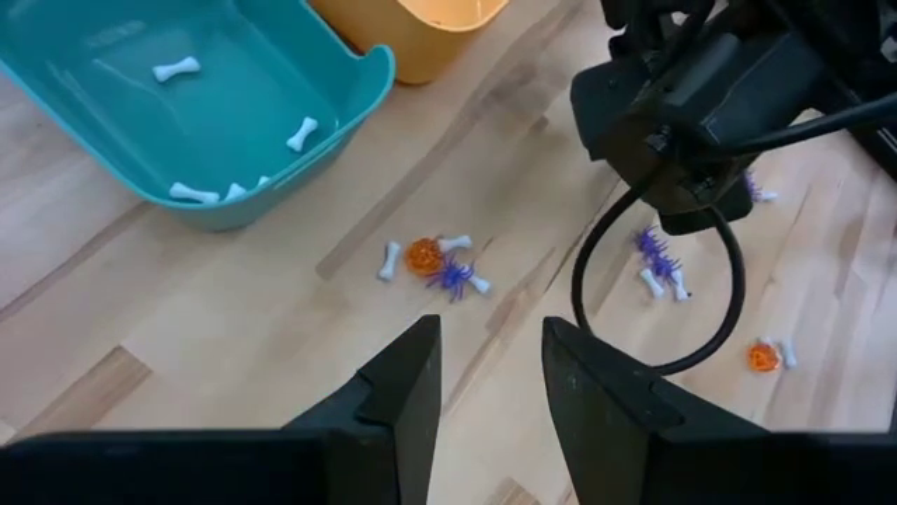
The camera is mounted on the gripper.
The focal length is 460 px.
In photo terms, if a rope tied to the teal bin @ (194,131) is pulled rightwards, does the teal bin @ (194,131) move toward the centre or away from the centre?
toward the centre
If the goal is to get the white bone @ (188,65) nearer the photo's vertical midline, should I tap its right or left side?
left
